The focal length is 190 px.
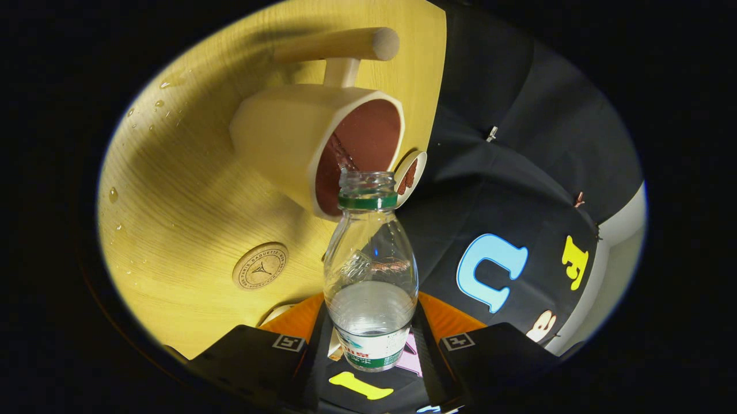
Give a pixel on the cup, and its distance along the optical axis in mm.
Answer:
(314, 149), 59 mm

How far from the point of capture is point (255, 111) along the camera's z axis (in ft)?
0.234

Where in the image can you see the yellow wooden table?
[178,196]

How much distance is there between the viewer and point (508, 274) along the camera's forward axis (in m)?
0.580

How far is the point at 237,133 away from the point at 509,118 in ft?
3.443

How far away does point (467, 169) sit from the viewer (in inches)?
32.82

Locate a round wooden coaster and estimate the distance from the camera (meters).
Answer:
(259, 265), 0.203 meters

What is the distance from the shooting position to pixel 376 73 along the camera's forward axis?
0.189 metres

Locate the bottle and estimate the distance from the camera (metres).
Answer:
(369,270), 0.091 metres

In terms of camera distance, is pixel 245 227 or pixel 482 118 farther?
pixel 482 118

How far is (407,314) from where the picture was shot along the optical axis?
0.317ft

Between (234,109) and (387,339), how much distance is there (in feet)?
0.659

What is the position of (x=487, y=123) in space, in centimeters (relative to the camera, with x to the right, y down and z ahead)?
(58.9, -53.8, 73.5)

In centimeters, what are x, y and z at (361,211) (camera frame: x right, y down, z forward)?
(-0.6, -0.2, 9.0)

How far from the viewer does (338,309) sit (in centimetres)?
9.5

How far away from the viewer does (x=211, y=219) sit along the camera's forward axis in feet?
0.377

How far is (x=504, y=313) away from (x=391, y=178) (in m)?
0.821

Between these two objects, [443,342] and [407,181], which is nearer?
[443,342]

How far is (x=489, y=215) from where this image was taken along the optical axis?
2.304 feet

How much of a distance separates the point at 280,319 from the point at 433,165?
35.64 inches
